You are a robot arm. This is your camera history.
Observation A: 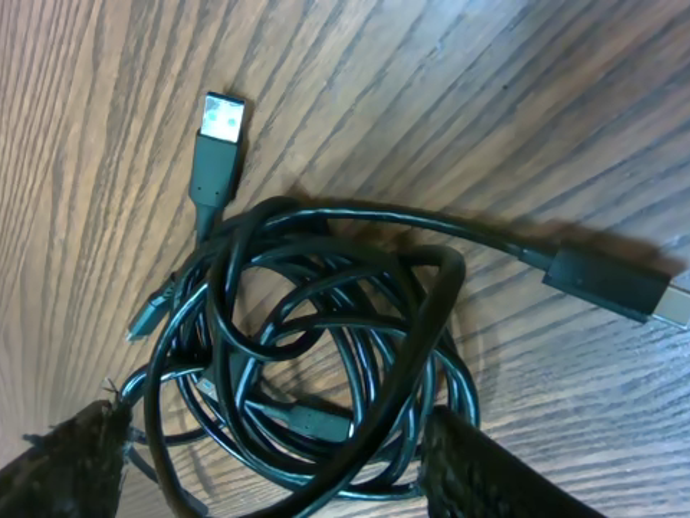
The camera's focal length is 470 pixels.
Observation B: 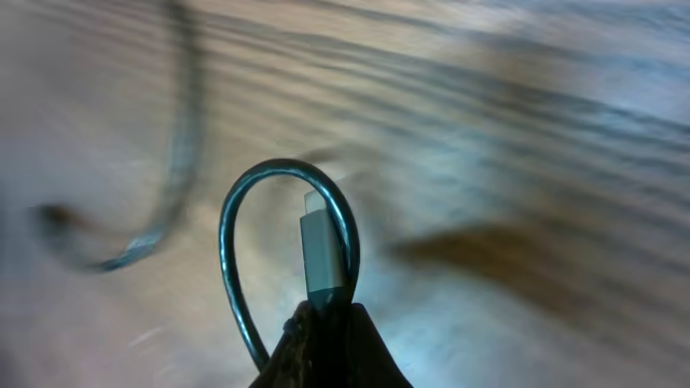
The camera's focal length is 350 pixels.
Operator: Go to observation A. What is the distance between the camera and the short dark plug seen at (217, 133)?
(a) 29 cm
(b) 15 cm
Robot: b
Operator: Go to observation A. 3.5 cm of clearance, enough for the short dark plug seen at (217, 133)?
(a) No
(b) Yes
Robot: b
